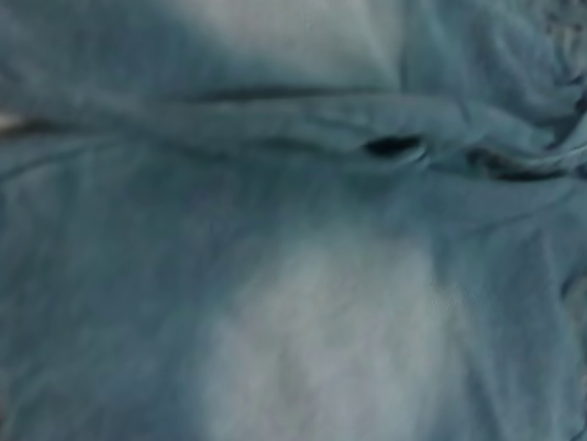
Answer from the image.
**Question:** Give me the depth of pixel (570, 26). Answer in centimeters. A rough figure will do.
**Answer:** 58cm

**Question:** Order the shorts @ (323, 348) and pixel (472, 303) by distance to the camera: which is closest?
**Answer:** the shorts @ (323, 348)

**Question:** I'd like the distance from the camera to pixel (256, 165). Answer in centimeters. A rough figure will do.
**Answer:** 31cm

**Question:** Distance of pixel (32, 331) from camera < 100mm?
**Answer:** no

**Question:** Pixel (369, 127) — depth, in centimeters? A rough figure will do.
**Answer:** 30cm

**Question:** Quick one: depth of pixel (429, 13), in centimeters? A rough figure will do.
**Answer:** 44cm

